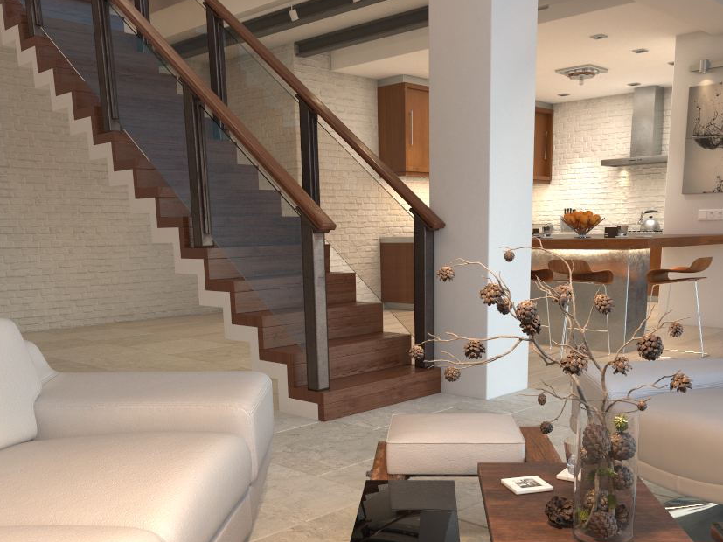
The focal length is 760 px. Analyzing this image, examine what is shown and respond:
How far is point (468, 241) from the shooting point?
457cm

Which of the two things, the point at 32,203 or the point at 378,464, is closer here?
the point at 378,464

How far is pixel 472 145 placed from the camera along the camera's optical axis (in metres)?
4.53

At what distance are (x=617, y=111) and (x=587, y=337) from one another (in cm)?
590

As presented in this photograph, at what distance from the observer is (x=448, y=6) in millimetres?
4617

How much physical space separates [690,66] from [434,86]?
420cm

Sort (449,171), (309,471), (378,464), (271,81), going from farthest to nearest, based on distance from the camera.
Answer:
(271,81), (449,171), (309,471), (378,464)

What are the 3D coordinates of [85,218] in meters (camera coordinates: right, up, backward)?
(-3.09, 0.56, -8.90)

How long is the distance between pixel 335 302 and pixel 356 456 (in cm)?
185

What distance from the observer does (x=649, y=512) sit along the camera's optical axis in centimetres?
159

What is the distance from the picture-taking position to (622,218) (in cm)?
1121

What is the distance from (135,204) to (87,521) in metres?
3.88

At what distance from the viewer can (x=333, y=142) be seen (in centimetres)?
526

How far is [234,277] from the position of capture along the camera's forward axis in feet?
15.9

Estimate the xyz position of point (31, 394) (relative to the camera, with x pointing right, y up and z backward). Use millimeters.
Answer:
(-1050, -393, -2430)

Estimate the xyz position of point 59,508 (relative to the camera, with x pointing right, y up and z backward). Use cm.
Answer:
(-68, -53, -167)

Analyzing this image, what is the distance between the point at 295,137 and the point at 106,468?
12.9 ft

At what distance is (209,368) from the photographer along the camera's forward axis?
5831 mm

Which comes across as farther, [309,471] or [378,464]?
[309,471]

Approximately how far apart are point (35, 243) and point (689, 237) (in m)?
6.55

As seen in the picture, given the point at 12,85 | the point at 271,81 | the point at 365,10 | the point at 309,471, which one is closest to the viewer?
the point at 309,471

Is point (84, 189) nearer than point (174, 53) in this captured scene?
No

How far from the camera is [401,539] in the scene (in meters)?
1.65
